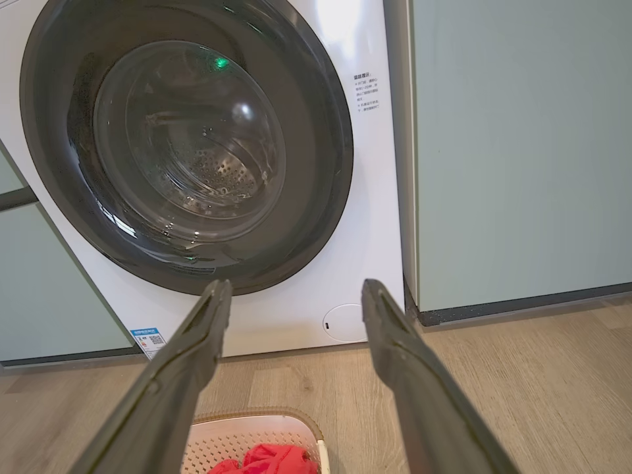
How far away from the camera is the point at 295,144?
18.53 inches

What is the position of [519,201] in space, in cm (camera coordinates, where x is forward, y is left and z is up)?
(56.4, -34.0, 5.9)

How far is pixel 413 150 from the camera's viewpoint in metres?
0.51

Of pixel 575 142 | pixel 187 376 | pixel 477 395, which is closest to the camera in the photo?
pixel 187 376

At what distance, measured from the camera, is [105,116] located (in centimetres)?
46.4

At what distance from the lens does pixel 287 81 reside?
0.42 meters

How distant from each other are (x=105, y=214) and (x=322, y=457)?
0.50m

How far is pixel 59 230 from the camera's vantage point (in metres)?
0.56

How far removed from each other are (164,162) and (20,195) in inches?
11.09

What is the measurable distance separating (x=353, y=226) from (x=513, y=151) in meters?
0.27

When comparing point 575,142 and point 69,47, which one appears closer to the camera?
point 69,47

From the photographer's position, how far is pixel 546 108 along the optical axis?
489 millimetres

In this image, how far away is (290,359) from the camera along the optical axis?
73.7 centimetres

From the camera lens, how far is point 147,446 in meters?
0.06

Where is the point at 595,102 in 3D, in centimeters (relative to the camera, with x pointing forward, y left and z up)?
(48.7, -41.1, 19.9)

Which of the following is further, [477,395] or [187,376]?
[477,395]

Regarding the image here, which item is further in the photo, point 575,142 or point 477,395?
point 477,395

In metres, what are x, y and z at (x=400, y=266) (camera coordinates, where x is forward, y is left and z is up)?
(0.606, -0.153, -0.054)

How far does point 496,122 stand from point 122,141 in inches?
22.74

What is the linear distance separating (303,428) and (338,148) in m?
0.40

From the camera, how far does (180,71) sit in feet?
1.46

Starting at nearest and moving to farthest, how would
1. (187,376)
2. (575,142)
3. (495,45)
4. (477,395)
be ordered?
(187,376)
(495,45)
(575,142)
(477,395)

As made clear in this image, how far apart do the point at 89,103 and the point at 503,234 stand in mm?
708
